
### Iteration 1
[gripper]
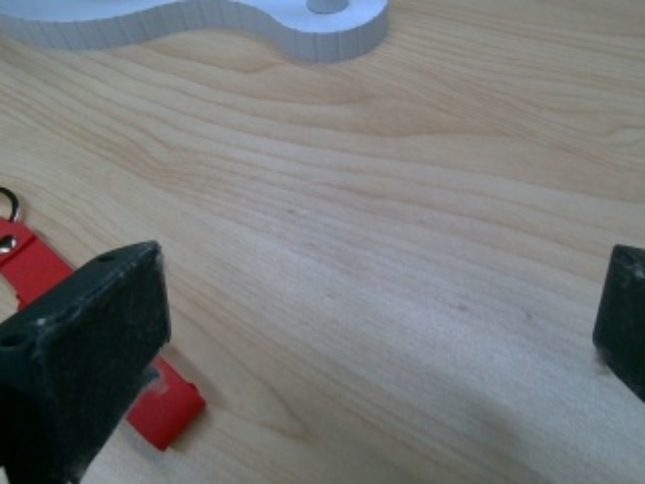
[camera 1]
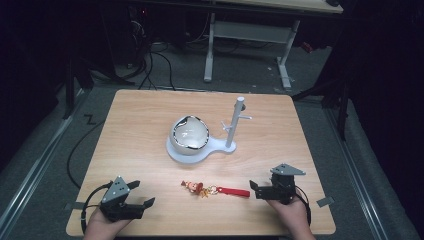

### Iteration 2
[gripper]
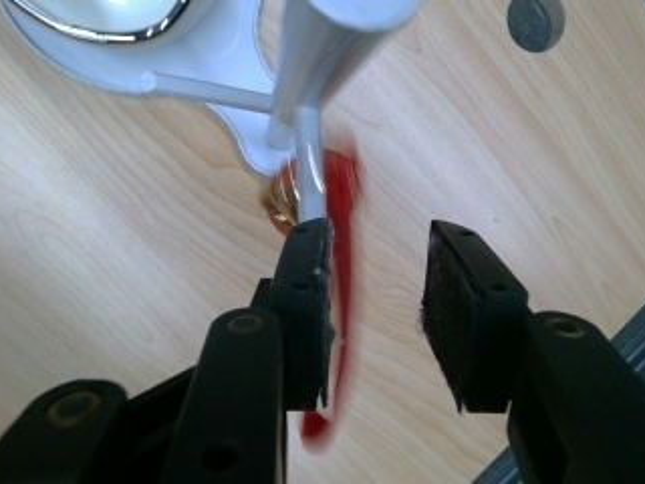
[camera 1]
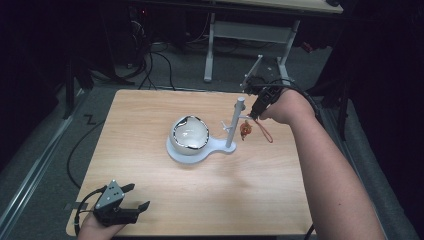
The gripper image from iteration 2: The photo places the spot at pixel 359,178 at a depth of 32.9 cm.
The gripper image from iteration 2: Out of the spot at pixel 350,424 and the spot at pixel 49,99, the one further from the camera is the spot at pixel 350,424.
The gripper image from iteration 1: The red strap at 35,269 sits 15.0 cm from the camera.
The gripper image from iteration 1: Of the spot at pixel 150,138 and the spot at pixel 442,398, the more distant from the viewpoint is the spot at pixel 150,138.
